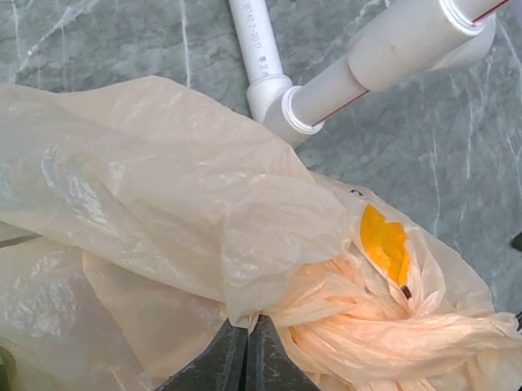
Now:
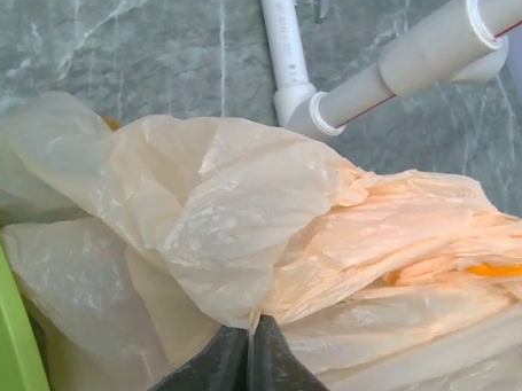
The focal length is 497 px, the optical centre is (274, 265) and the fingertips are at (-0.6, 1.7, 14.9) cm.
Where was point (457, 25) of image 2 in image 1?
[428, 12]
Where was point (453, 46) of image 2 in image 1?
[425, 37]
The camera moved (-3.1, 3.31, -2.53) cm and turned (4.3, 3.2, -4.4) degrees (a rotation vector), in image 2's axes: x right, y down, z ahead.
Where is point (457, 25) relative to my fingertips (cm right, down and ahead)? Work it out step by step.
Match in image 1: (428, 12)
Lens distortion: small
Corrected for the turn = (428, 12) rotated by (-4.3, -3.2, 4.4) degrees = (410, 72)
Parallax in x = 410 − 457 = -47 px
Pixels from centre = 410 − 274 = 136 px
Depth = (focal length × move right − pixels from centre × move ahead) / parallax = (497 × (-3.1) − 136 × (-2.53)) / (-47) = (-1540.7 − (-344.08)) / (-47) = -1196.62 / (-47) = 25.5 cm
Right of the camera ≈ 9.5 cm
Down from the camera ≈ -12.5 cm
From the fingertips = (right, down, depth) − fingertips = (9.5, -12.5, 25.5) − (-0.6, 1.7, 14.9) = (10.1, -14.2, 10.6) cm
Would the fingertips close on that exact spot? no
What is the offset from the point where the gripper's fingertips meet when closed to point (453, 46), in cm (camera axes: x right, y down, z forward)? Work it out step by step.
Match in image 1: (425, 37)
Lens distortion: small
Corrected for the turn = (425, 37) rotated by (-4.3, -3.2, 4.4) degrees = (406, 94)
Parallax in y = 94 − 46 = 48 px
Pixels from centre = 94 − 265 = -171 px
Depth = (focal length × move down − pixels from centre × move ahead) / parallax = (497 × 3.31 − (-171) × (-2.53)) / 48 = (1645.07 − 432.63) / 48 = 1212.44 / 48 = 25.3 cm
Right of the camera ≈ 9.3 cm
Down from the camera ≈ -11.3 cm
From the fingertips = (right, down, depth) − fingertips = (9.3, -11.3, 25.3) − (-0.6, 1.7, 14.9) = (9.9, -13.0, 10.4) cm
Would the fingertips close on that exact spot? no
